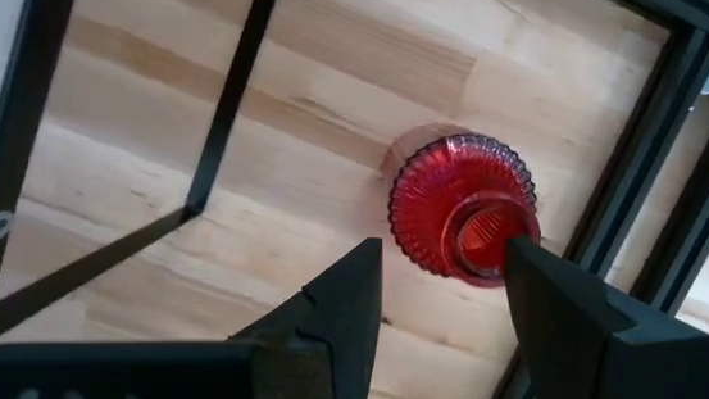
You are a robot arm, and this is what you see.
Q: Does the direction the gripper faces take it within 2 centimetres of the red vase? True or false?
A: True
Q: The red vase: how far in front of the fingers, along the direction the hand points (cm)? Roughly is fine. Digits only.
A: 2
